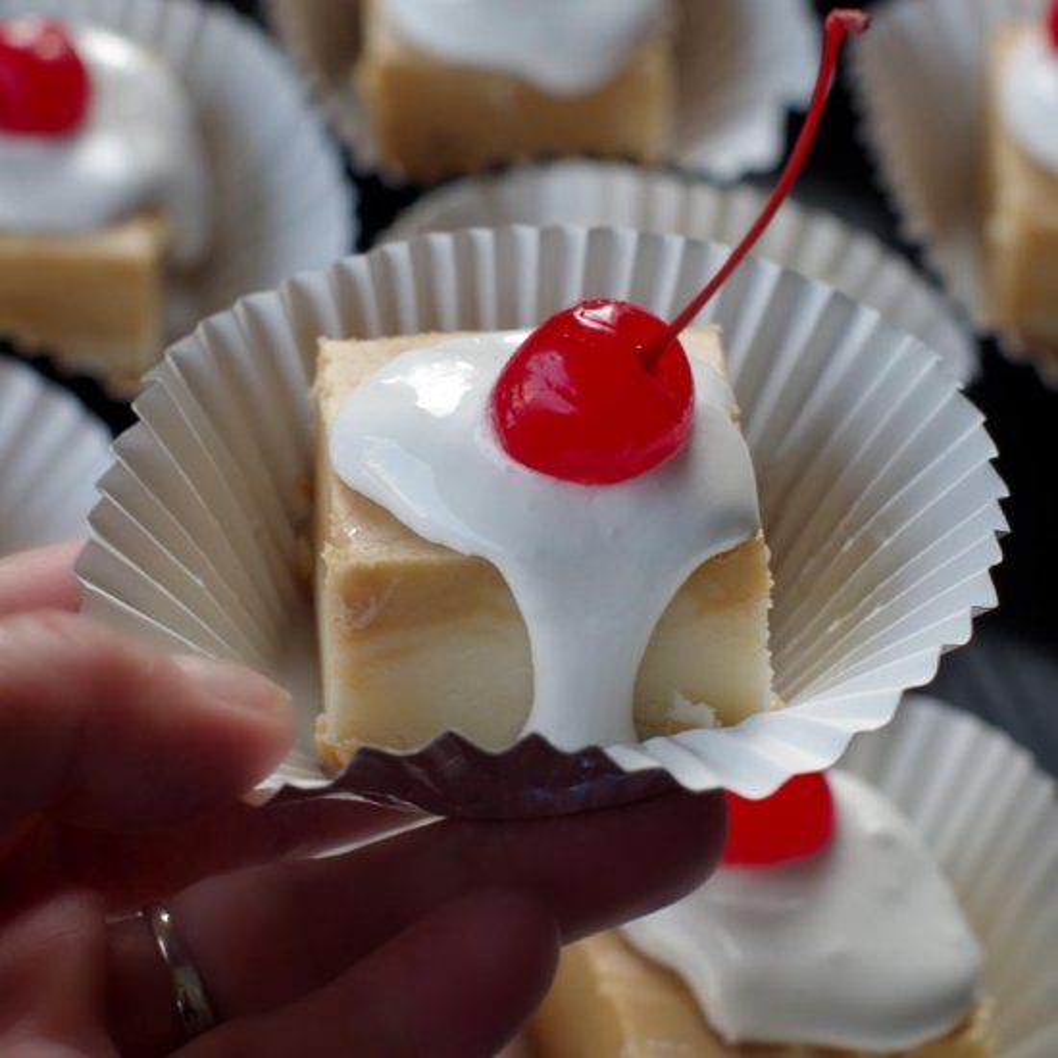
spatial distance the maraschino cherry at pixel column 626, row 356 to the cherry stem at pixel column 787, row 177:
0.020 m.
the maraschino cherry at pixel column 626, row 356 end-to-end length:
0.048 m.
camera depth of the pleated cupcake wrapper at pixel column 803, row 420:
0.277 m.
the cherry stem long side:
0.035 m.
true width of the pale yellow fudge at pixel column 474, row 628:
0.041 m.
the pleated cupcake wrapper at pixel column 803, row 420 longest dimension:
0.085 m.
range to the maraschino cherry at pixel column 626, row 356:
0.244 m.
